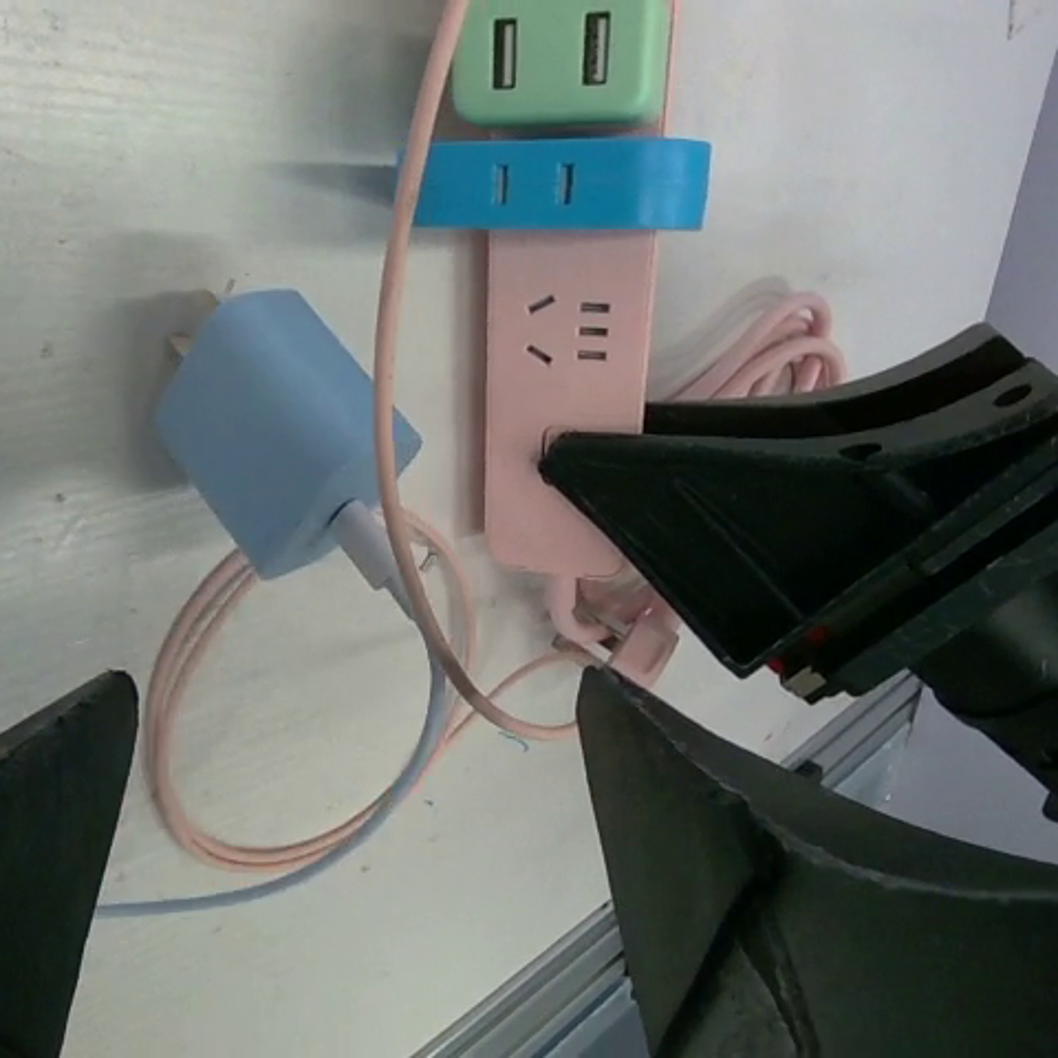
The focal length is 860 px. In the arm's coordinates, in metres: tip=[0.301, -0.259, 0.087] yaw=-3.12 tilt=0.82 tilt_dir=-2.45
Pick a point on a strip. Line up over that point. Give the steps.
Strip: at (569, 331)
Going straight down, the gripper lands at: (157, 546)
Gap right in the picture ~ 0.108 m
Gap up in the picture ~ 0.044 m
Picture right, in the arm's axes = (cos(yaw), sin(yaw)) = (cos(-3.12), sin(-3.12)) = (-1.000, -0.022)
Picture up, in the arm's axes = (-sin(yaw), cos(yaw)) = (0.022, -1.000)
Move = gap right * picture right + gap up * picture up = 0.108 * (-1.000, -0.022) + 0.044 * (0.022, -1.000) = (-0.107, -0.046) m
New position = tip + move = (0.301, -0.259) + (-0.107, -0.046) = (0.194, -0.305) m
Distance to move = sqrt((-0.107)**2 + (-0.046)**2) = 0.116 m
Lined up before moving (within 0.02 m)? 0.116 >= 0.02, so no
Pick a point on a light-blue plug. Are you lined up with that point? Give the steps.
Light-blue plug: at (265, 430)
Going straight down, the gripper lands at: (157, 546)
Gap right in the picture ~ 0.002 m
Gap up in the picture ~ 0.037 m
Picture right, in the arm's axes = (cos(yaw), sin(yaw)) = (cos(-3.12), sin(-3.12)) = (-1.000, -0.022)
Picture up, in the arm's axes = (-sin(yaw), cos(yaw)) = (0.022, -1.000)
Move = gap right * picture right + gap up * picture up = 0.002 * (-1.000, -0.022) + 0.037 * (0.022, -1.000) = (-0.001, -0.037) m
New position = tip + move = (0.301, -0.259) + (-0.001, -0.037) = (0.300, -0.296) m
Distance to move = sqrt((-0.001)**2 + (-0.037)**2) = 0.037 m
Lined up (within 0.02 m)? 0.037 >= 0.02, so no
